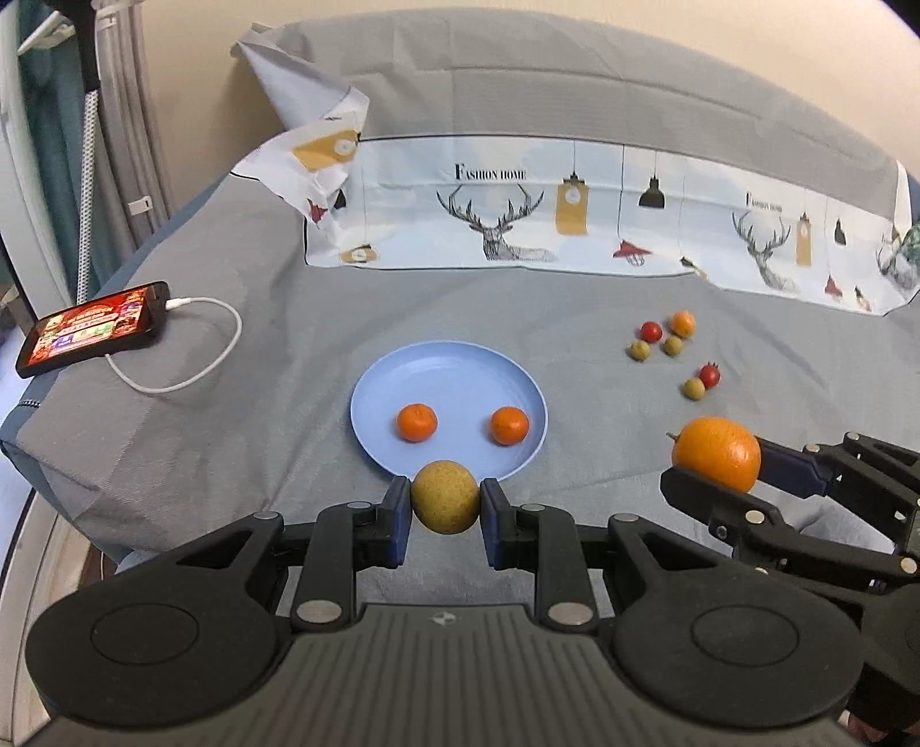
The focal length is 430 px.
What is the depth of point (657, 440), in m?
0.427
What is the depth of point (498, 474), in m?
0.392
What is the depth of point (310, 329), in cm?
53.2
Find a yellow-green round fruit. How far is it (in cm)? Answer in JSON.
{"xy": [445, 497], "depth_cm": 12.9}
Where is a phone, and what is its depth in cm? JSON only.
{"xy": [92, 328], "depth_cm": 26.4}
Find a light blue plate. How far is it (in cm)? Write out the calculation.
Position in the image: (402, 378)
Endpoints: (349, 408), (547, 413)
Size in the image = √((547 − 349)² + (413 − 408)²) = 198 px
Physical size ≈ 19.9 cm
Depth = focal length × physical size ÷ size in the image = 430 × 19.9 ÷ 198 = 43.2 cm
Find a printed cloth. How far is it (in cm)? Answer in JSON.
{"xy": [575, 224], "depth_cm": 74.5}
